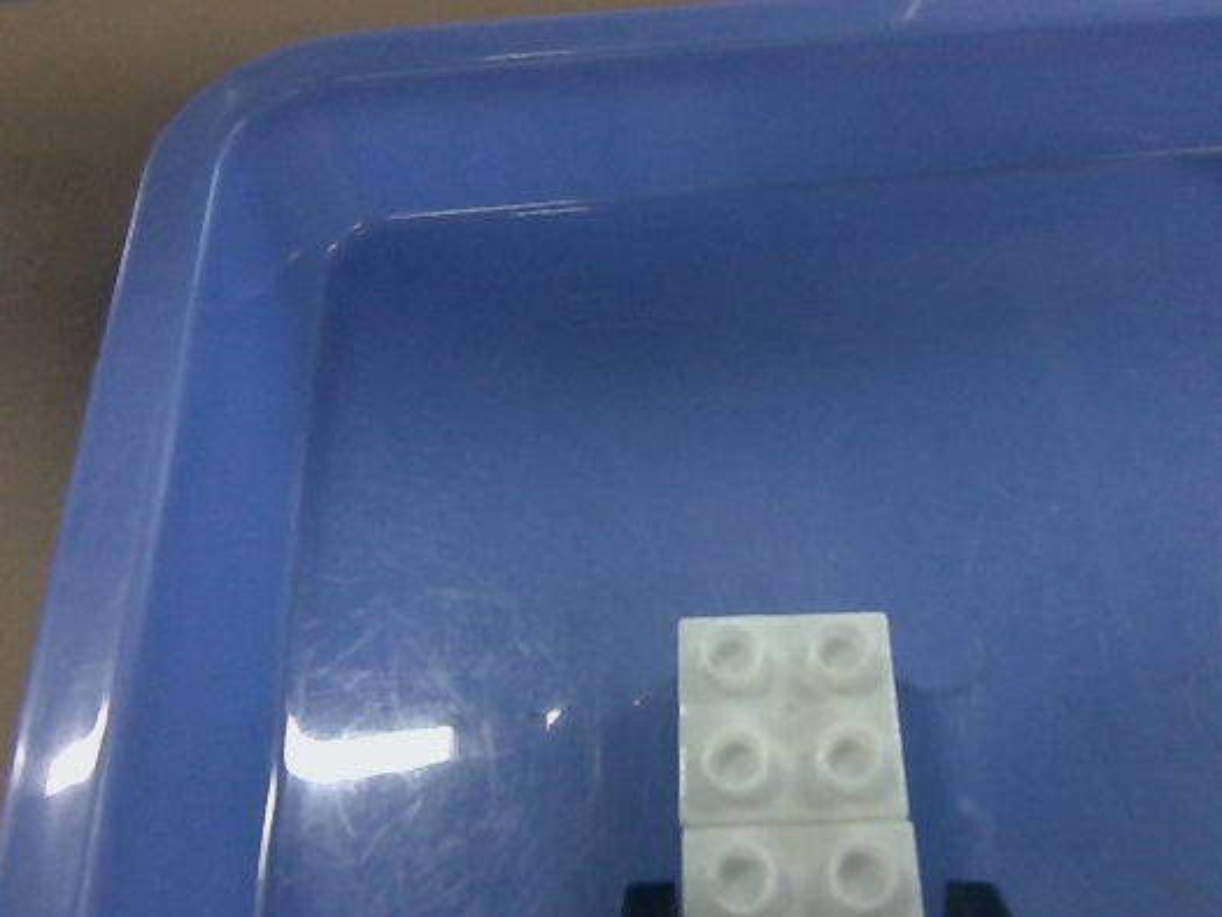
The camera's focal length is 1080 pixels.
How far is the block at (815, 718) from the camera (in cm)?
15.5
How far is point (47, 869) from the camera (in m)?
0.14
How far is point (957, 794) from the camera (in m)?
0.17
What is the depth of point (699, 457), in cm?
20.5
